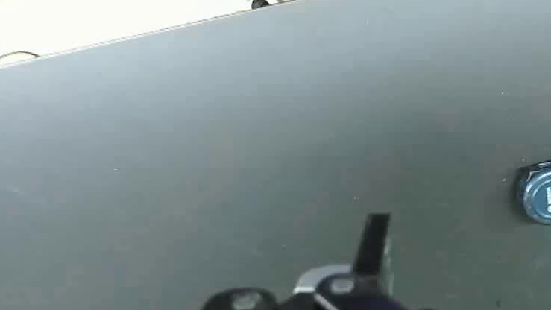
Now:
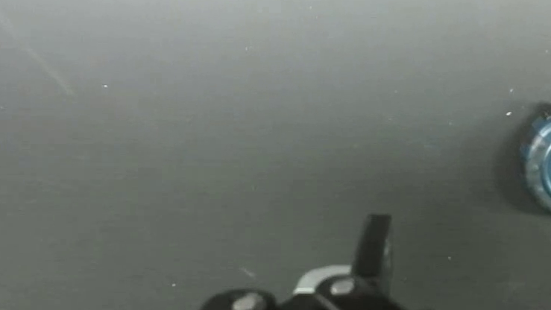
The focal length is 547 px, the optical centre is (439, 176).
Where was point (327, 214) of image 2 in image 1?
[426, 264]
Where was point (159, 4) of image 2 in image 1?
[301, 192]
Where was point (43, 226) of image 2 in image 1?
out of view
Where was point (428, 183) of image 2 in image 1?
[474, 228]
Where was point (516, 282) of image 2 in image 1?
[538, 260]
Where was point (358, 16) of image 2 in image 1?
[409, 160]
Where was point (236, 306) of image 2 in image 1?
on the gripper
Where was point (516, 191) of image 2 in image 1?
[521, 215]
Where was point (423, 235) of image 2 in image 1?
[480, 255]
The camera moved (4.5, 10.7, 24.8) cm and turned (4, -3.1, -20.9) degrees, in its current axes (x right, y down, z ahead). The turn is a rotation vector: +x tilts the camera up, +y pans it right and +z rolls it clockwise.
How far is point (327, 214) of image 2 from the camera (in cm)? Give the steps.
In image 1: (426, 264)
Lens distortion: small
Without the rotation = (426, 264) rotated by (-4, 3.1, 20.9) degrees = (417, 297)
Parallax in x = 417 − 327 = 90 px
Pixels from centre = 417 − 439 = -22 px
Depth = (focal length × move right − pixels from centre × move ahead) ÷ parallax = (547 × 4.5 − (-22) × 24.8) ÷ 90 = (2461.5 − (-545.6)) ÷ 90 = 3007.1 ÷ 90 = 33.4 cm
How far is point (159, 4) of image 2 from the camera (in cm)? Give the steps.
In image 1: (301, 192)
Lens distortion: small
Without the rotation = (301, 192) rotated by (-4, 3.1, 20.9) degrees = (328, 185)
Parallax in y = 185 − 4 = 181 px
Pixels from centre = 185 − 176 = 9 px
Depth = (focal length × move down − pixels from centre × move ahead) ÷ parallax = (547 × 10.7 − 9 × 24.8) ÷ 181 = (5852.9 − 223.2) ÷ 181 = 5629.7 ÷ 181 = 31.1 cm
